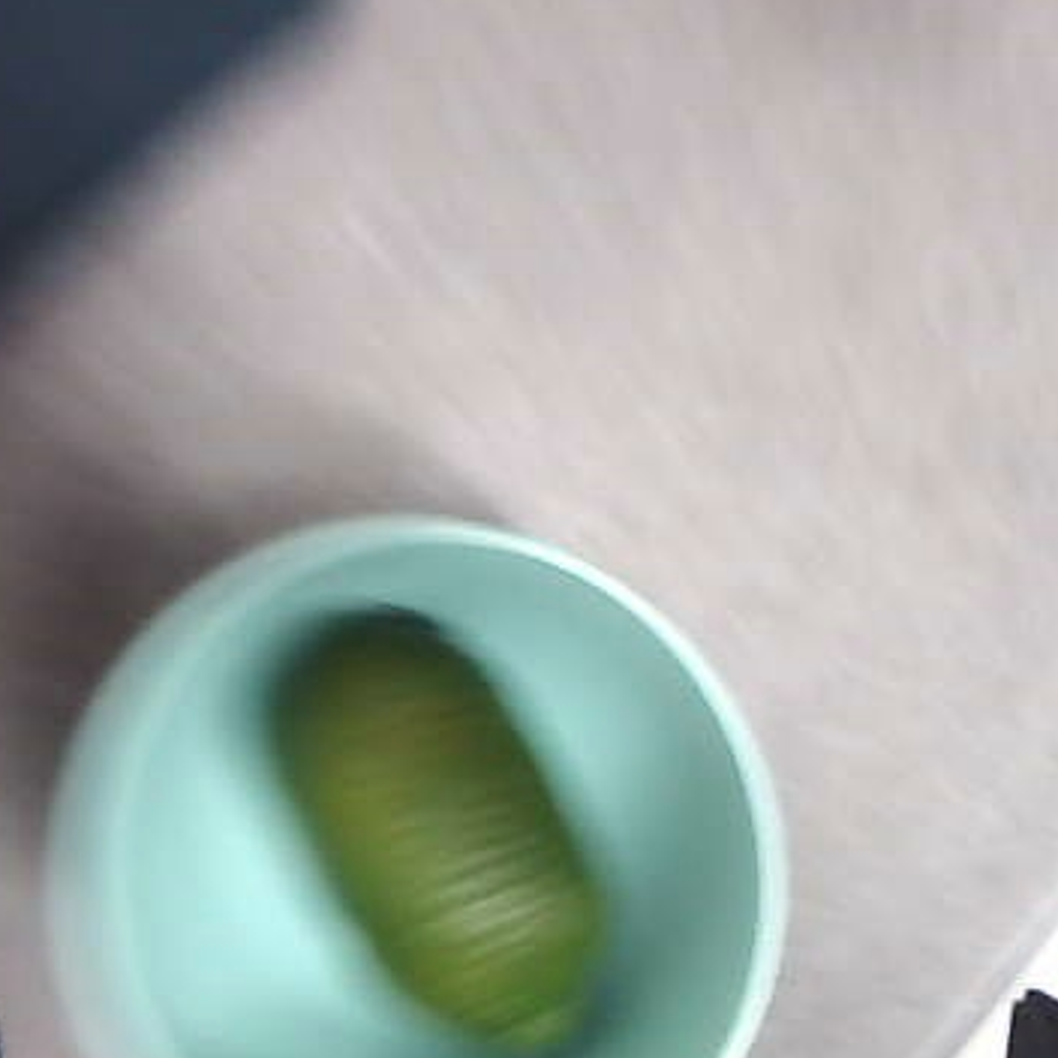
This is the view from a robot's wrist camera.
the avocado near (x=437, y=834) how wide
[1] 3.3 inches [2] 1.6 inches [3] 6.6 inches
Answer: 2
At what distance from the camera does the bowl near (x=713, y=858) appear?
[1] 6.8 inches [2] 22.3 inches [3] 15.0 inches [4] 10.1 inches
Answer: 4
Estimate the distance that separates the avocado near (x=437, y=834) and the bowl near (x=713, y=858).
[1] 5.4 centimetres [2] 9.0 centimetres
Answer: 1
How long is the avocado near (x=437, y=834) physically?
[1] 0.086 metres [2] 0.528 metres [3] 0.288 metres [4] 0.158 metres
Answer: 1
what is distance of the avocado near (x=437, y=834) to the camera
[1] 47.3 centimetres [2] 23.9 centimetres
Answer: 2
